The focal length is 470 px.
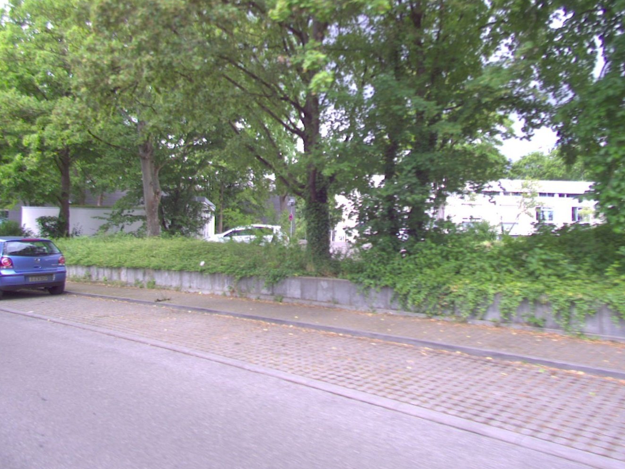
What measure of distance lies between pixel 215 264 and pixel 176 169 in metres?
12.8

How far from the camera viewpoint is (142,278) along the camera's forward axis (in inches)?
510

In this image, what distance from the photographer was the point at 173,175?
22468mm

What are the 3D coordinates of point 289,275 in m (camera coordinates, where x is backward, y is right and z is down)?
(-9.64, -0.45, 0.82)

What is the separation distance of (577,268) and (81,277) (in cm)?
1378

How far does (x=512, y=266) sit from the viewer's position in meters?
7.47

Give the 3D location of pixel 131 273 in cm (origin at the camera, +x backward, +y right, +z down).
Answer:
(-1331, -502, 105)

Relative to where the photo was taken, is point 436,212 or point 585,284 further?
point 436,212

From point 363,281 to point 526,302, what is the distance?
2.83 meters

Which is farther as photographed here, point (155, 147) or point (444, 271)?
point (155, 147)

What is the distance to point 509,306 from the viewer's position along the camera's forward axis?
6576 mm

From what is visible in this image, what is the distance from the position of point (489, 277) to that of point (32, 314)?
8.55 meters

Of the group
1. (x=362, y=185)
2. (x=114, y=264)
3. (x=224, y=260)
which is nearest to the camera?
(x=362, y=185)

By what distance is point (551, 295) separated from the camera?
637cm

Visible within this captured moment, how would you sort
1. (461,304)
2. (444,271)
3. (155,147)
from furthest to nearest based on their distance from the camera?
(155,147) > (444,271) > (461,304)

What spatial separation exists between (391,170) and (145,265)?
299 inches

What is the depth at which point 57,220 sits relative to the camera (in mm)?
26975

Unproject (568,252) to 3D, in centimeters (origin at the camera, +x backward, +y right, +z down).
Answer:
(-765, 421, 29)

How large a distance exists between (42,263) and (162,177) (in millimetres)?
10512

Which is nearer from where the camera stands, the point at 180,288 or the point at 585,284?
the point at 585,284

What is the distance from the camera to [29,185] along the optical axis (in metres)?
23.0

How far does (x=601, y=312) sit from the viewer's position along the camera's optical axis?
5.85 m

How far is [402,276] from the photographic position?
7980 millimetres
